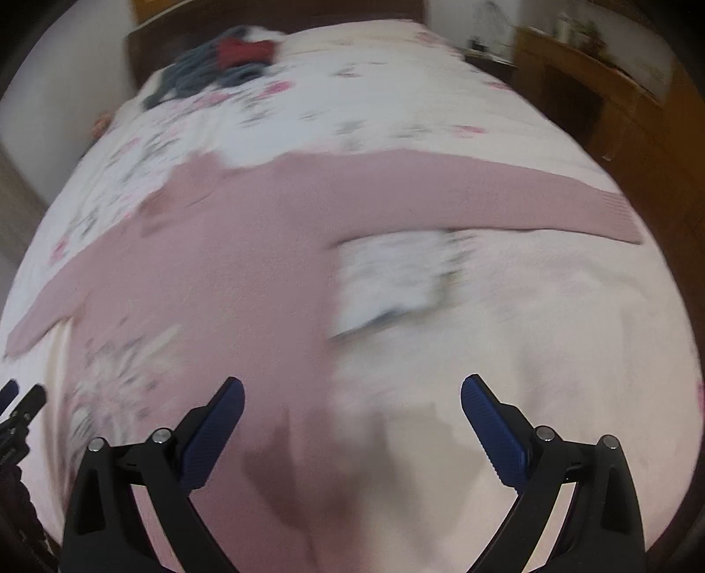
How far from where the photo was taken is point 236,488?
0.562 feet

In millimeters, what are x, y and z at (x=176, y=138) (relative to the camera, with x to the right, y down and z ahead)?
(-483, -438, 521)

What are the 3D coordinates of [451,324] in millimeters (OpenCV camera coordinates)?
(84, 21, 221)

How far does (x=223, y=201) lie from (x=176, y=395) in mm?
268

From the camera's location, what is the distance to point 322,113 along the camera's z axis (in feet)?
1.450

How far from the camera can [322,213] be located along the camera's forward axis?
0.956 feet

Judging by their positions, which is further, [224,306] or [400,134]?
[400,134]

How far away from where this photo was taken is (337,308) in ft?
0.790

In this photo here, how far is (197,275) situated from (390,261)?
22.3 centimetres

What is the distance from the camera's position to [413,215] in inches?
11.03

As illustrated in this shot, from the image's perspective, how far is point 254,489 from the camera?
17.1 cm

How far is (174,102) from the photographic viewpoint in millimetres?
693

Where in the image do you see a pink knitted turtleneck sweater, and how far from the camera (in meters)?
(229, 247), 0.295 meters

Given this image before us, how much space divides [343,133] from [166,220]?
32.2 centimetres

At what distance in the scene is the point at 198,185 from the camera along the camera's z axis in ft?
1.248

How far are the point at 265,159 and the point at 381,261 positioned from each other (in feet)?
0.924

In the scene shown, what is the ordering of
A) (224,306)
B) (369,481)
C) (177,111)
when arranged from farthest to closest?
(177,111), (224,306), (369,481)

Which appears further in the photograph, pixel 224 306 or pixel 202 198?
pixel 202 198
